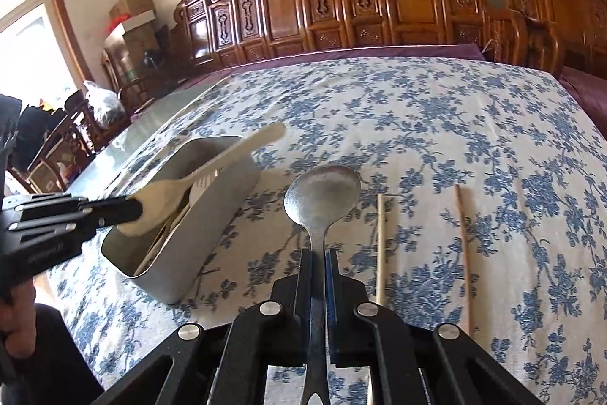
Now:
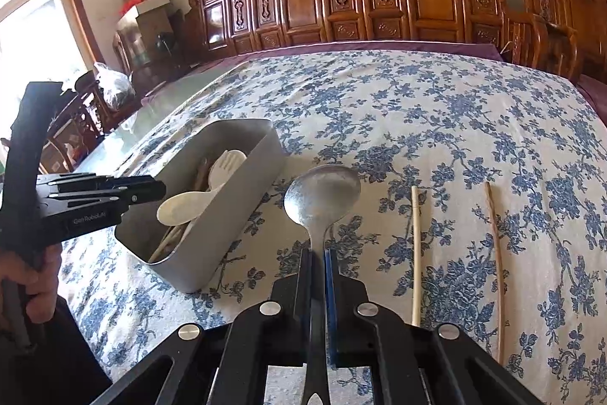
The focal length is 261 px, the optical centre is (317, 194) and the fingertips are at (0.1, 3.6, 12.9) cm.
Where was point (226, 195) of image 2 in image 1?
[200, 211]
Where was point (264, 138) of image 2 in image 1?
[237, 155]
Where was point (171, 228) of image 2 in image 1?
[154, 243]
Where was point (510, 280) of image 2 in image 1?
[480, 284]
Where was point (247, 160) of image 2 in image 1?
[218, 177]
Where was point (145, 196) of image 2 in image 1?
[113, 219]
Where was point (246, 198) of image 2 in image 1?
[221, 212]
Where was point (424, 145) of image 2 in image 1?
[393, 152]
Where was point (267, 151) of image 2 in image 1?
[240, 167]
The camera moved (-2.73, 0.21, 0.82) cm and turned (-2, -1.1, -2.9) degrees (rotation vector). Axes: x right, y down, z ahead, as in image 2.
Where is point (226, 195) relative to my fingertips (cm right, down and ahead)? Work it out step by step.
Match in image 1: (200, 211)
Lens distortion: too large to triangulate
Depth by eye ≈ 22.6 cm
Right of the camera ≈ -8.3 cm
Down from the camera ≈ 0.2 cm
From the fingertips = (right, down, depth) − fingertips = (-8.3, 0.2, 22.6) − (0.1, 3.6, 12.9) = (-8.4, -3.4, 9.7) cm
If I closed now, would that point be between the fingertips? no
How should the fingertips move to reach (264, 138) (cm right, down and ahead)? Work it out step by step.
Match in image 1: (237, 155)
Lens distortion: too large to triangulate
Depth by eye ≈ 26.7 cm
Right of the camera ≈ -5.6 cm
Down from the camera ≈ -5.8 cm
From the fingertips = (right, down, depth) − fingertips = (-5.6, -5.8, 26.7) − (0.1, 3.6, 12.9) = (-5.7, -9.4, 13.8) cm
If I closed now, would that point be between the fingertips? no
